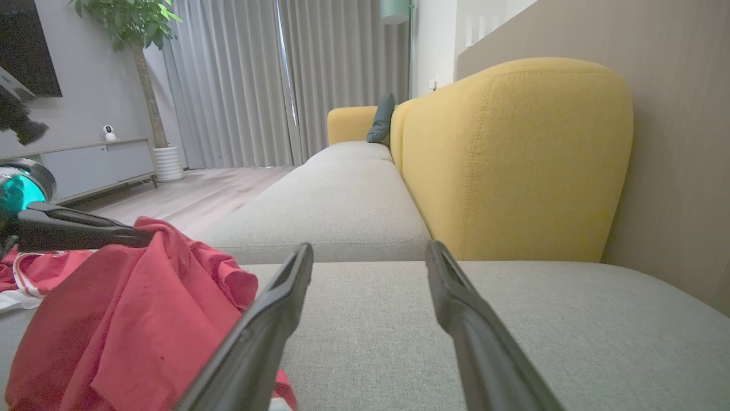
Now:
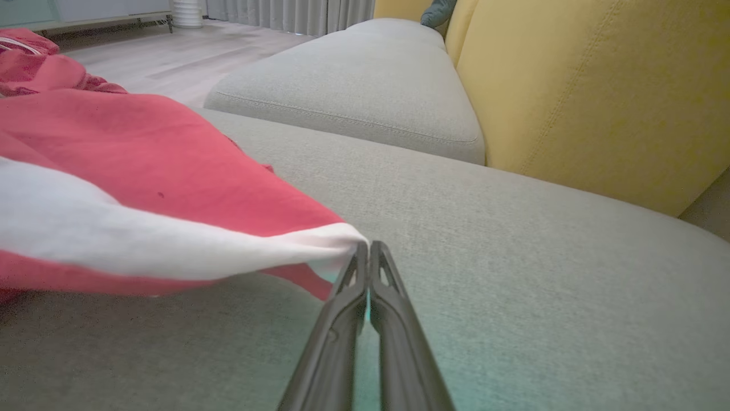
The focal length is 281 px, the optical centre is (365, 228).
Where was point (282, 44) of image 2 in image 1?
[256, 178]
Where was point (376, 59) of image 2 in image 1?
[332, 187]
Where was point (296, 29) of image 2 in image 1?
[267, 164]
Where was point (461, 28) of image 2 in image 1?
[398, 141]
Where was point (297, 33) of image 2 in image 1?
[268, 166]
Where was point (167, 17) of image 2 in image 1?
[152, 176]
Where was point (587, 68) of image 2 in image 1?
[474, 175]
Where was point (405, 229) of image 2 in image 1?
[355, 336]
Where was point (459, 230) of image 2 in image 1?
[395, 326]
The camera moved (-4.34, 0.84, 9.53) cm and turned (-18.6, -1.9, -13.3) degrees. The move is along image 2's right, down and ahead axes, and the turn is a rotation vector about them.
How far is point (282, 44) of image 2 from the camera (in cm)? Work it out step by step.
Match in image 1: (256, 178)
Lens distortion: small
With the camera's turn undone = (256, 178) rotated by (18.6, 1.9, 13.3) degrees = (280, 49)
Parallax in y = 49 - 44 = 5 px, too small to triangulate
Depth: about 263.9 cm
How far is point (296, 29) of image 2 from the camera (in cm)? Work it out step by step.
Match in image 1: (267, 164)
Lens distortion: small
With the camera's turn undone = (267, 164) rotated by (18.6, 1.9, 13.3) degrees = (294, 34)
Parallax in y = 34 - 29 = 5 px, too small to triangulate
Depth: about 326.6 cm
